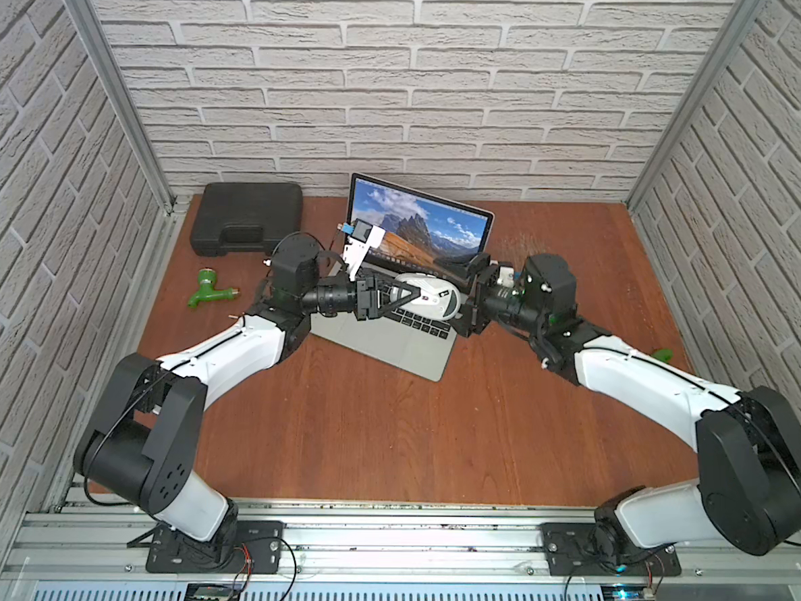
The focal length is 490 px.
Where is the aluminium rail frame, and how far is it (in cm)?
(399, 560), 75.2 cm
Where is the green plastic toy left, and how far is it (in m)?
(208, 290), 1.043 m
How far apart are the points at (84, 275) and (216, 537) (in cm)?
55.2
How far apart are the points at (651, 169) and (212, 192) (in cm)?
104.3
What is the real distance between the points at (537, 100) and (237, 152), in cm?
69.3
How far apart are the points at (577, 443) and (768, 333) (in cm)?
37.6
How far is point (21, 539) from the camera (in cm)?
77.1
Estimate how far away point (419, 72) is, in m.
0.998
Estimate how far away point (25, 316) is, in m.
0.768
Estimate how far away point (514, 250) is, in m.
1.143
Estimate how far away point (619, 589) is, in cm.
73.9
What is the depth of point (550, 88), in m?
1.031
